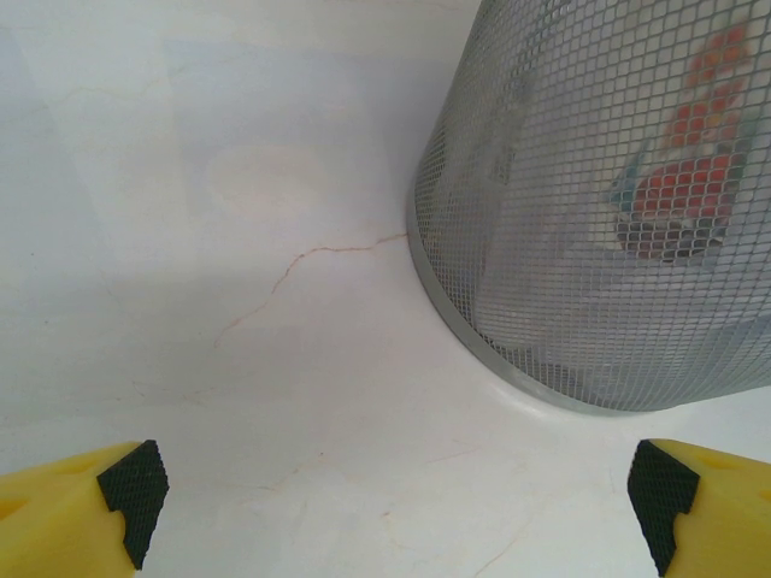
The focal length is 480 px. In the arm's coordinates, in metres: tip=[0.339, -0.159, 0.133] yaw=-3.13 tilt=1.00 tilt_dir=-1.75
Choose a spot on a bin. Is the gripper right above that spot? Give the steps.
Bin: at (578, 241)
Spot straight below the gripper: (312, 514)
Gap right in the picture ≈ 0.071 m
Gap up in the picture ≈ 0.077 m
Picture right, in the arm's axes = (cos(yaw), sin(yaw)) = (cos(-3.13), sin(-3.13)) = (-1.000, -0.012)
Picture up, in the arm's axes = (-sin(yaw), cos(yaw)) = (0.012, -1.000)
Move = gap right × picture right + gap up × picture up = 0.071 × (-1.000, -0.012) + 0.077 × (0.012, -1.000) = (-0.070, -0.078) m
New position = tip + move = (0.339, -0.159) + (-0.070, -0.078) = (0.269, -0.237) m
Distance to move = √((-0.070)² + (-0.078)²) = 0.105 m
Lined up (within 0.02 m)? 0.105 ≥ 0.02, so no
